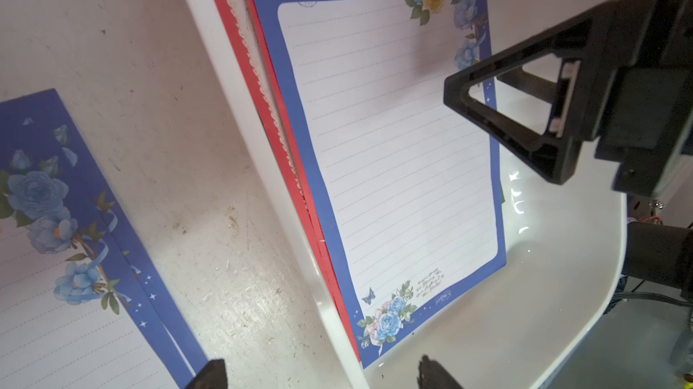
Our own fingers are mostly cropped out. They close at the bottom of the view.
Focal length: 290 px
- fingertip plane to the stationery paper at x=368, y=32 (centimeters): 15.1
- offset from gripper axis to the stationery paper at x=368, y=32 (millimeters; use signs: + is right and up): (31, 103)
